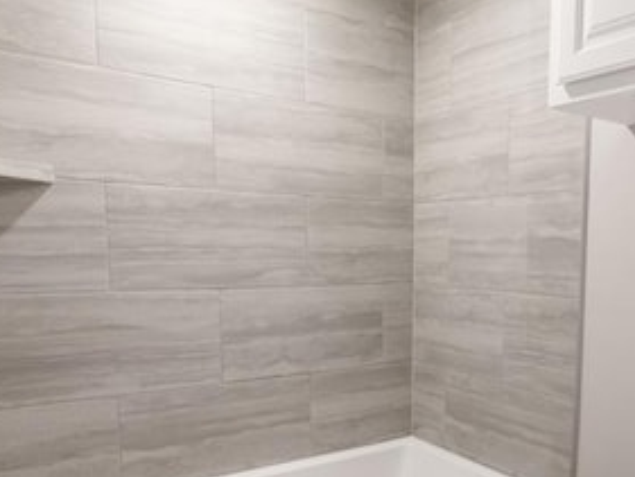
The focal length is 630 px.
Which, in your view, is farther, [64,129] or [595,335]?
[64,129]

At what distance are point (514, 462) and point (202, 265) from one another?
4.06 ft

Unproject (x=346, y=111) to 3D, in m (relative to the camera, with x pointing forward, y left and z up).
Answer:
(2.44, -0.13, 0.45)

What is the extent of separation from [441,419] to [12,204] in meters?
1.56

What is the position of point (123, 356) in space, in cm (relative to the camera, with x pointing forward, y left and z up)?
(211, 58, -38)

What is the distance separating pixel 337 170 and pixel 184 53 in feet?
2.00

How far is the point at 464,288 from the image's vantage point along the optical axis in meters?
2.25

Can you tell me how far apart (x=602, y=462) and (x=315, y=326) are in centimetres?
113

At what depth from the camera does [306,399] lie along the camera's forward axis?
236 centimetres

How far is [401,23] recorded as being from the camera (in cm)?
256

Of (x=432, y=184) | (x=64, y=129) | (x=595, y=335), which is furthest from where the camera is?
(x=432, y=184)

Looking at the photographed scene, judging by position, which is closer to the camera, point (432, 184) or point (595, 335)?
point (595, 335)

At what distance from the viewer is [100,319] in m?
2.09

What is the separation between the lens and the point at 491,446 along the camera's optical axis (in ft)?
6.93

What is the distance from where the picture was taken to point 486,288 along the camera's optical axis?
2.14 metres

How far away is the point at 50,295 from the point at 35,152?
15.7 inches

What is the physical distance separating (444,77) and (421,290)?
31.6 inches

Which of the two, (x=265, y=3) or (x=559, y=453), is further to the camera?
(x=265, y=3)

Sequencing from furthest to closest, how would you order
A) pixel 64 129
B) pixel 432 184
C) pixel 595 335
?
pixel 432 184
pixel 64 129
pixel 595 335

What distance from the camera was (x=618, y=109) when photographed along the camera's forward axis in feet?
4.94

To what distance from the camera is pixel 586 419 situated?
176 centimetres

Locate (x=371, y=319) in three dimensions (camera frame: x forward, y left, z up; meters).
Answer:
(2.47, -0.22, -0.32)

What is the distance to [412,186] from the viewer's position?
255cm
